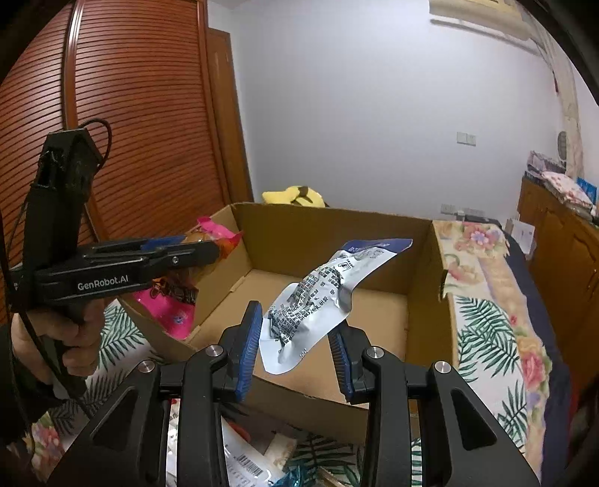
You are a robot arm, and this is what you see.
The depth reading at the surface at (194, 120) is 35.0 inches.
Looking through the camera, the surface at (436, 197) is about 64.4 inches away.
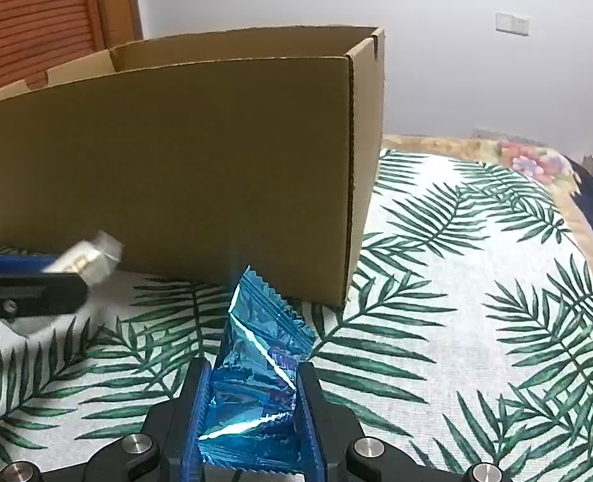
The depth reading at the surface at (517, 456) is 4.9 inches.
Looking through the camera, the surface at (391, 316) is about 7.7 inches away.
